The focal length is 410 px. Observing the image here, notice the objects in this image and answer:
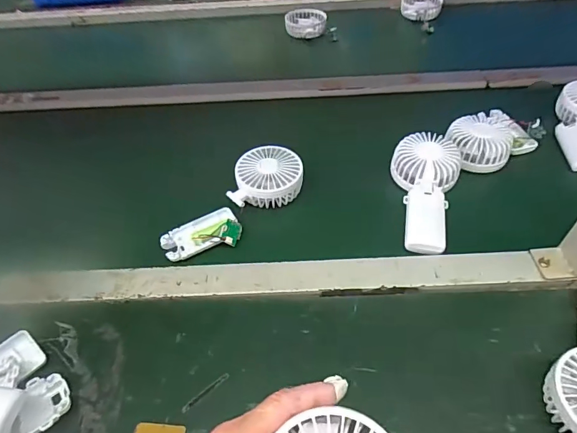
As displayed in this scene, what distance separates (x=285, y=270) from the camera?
1.541ft

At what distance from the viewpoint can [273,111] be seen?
0.76 m

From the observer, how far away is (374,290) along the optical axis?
0.45 meters

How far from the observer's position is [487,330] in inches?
16.44

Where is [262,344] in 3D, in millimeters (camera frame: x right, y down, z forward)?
(-26, 129, 414)

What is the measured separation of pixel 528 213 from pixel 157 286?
1.709 feet

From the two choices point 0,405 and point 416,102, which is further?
point 416,102

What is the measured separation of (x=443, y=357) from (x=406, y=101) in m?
0.46

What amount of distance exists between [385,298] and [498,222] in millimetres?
283

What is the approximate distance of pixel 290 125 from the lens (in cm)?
74.4

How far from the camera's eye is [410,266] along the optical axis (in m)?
0.47

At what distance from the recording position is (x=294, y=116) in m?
0.74

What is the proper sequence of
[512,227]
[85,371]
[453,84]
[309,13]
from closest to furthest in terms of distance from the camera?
[85,371] → [512,227] → [453,84] → [309,13]

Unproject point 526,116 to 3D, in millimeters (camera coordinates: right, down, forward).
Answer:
(369, -156, 644)

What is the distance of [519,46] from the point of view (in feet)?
2.98

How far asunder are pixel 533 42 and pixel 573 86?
0.34 meters

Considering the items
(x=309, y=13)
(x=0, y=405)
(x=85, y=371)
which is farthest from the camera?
(x=309, y=13)

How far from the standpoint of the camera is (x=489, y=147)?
56.0 centimetres

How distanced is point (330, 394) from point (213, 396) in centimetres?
16.8

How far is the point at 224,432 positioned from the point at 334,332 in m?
0.20

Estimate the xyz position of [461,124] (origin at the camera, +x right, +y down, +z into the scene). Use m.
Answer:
(0.243, -0.130, 0.583)

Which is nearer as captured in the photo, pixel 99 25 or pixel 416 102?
pixel 416 102

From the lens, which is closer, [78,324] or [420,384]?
[420,384]
